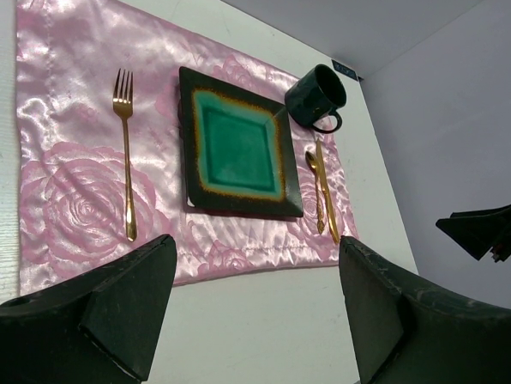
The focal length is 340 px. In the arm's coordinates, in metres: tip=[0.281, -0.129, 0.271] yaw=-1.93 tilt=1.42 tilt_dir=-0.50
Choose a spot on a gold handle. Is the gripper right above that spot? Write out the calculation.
Gold handle: at (130, 210)
Going straight down, the gripper lands at: (86, 315)
Offset right in the picture ≈ 0.019 m
Offset up in the picture ≈ 0.117 m
Picture right, in the arm's axes = (cos(yaw), sin(yaw)) = (cos(-1.93), sin(-1.93)) = (-0.352, -0.936)
Picture up, in the arm's axes = (-sin(yaw), cos(yaw)) = (0.936, -0.352)
Move = offset right × picture right + offset up × picture up = 0.019 × (-0.352, -0.936) + 0.117 × (0.936, -0.352) = (0.103, -0.059) m
Goal = tip + move = (0.281, -0.129) + (0.103, -0.059) = (0.384, -0.188) m
Length of the move = √(0.103² + (-0.059)²) = 0.119 m
Lined up (within 0.02 m)? 0.119 ≥ 0.02, so no
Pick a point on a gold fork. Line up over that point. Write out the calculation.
Gold fork: at (123, 96)
Going straight down, the gripper lands at: (86, 315)
Offset right in the picture ≈ -0.021 m (as if seen from straight overhead; perspective puts the point's pixel right of the landing spot)
Offset up in the picture ≈ 0.259 m
Picture right, in the arm's axes = (cos(yaw), sin(yaw)) = (cos(-1.93), sin(-1.93)) = (-0.352, -0.936)
Picture up, in the arm's axes = (-sin(yaw), cos(yaw)) = (0.936, -0.352)
Move = offset right × picture right + offset up × picture up = -0.021 × (-0.352, -0.936) + 0.259 × (0.936, -0.352) = (0.250, -0.072) m
Goal = tip + move = (0.281, -0.129) + (0.250, -0.072) = (0.531, -0.201) m
Length of the move = √(0.250² + (-0.072)²) = 0.260 m
Lined up to begin with (within 0.02 m)? 0.260 ≥ 0.02, so no
